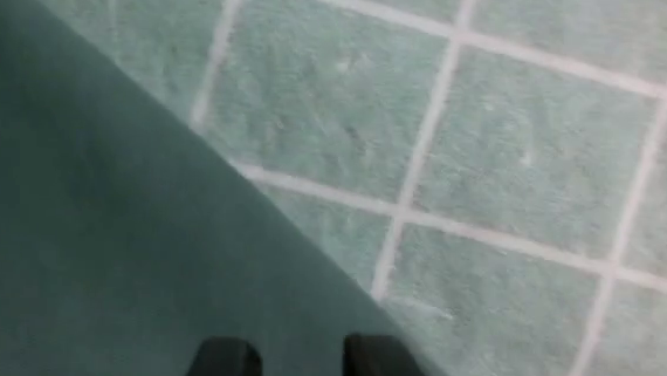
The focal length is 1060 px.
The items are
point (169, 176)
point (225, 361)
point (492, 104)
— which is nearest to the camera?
point (225, 361)

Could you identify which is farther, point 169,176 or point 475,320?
point 475,320

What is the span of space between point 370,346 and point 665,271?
0.475 ft

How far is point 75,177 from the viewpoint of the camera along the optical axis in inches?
7.83

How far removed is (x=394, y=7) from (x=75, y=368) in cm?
9.7

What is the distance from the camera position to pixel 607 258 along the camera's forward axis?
0.237 m

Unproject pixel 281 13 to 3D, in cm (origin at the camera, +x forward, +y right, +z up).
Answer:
(21.8, -1.1, 3.6)

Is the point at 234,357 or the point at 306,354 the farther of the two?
the point at 306,354

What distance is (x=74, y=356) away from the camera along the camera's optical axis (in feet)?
0.673

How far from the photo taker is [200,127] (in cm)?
22.1

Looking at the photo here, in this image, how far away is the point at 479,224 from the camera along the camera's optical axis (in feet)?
0.761

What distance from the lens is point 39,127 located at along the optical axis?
7.72 inches

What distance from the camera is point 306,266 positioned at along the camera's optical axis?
21.3 centimetres

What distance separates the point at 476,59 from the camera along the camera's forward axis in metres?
0.225

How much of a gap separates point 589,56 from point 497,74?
0.020 m

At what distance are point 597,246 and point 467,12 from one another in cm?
5.9

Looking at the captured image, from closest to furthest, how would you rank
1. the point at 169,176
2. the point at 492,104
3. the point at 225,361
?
the point at 225,361 < the point at 169,176 < the point at 492,104

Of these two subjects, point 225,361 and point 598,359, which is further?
point 598,359

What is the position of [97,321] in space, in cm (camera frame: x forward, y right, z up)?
(20.5, -4.6, -2.6)

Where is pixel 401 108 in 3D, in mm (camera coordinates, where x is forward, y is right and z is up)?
(225, 14, 17)

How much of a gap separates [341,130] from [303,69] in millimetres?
15

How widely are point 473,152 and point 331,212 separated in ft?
0.108

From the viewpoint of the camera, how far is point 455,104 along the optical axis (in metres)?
0.226
